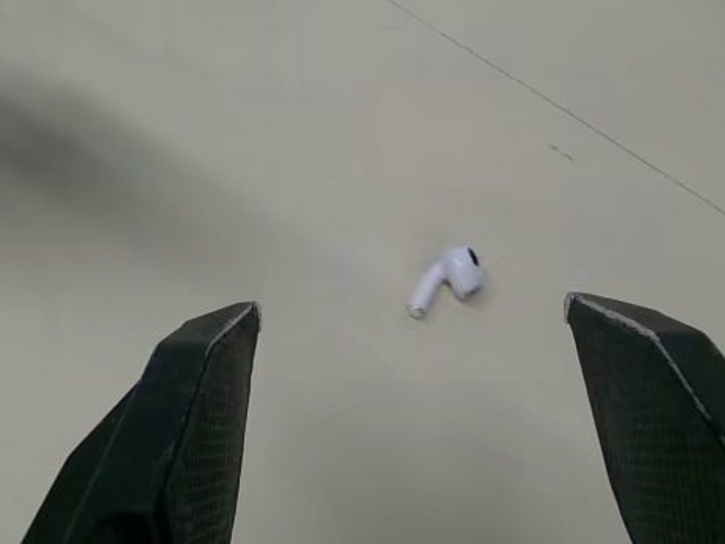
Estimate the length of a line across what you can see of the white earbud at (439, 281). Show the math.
Physical size: about 2.4 cm
Edge pixels: (414, 292), (477, 266)
Size in the image = sqrt((477 - 414)^2 + (292 - 266)^2) = 68 px
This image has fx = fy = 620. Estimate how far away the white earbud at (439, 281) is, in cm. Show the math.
Distance = focal length * physical size / size in the image = 620 * 2.4 / 68 = 21.9 cm
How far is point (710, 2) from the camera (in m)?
0.327
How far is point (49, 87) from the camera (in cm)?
23.1
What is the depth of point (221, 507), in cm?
7.6
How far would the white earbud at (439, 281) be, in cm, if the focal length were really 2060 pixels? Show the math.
Distance = focal length * physical size / size in the image = 2060 * 2.4 / 68 = 72.7 cm
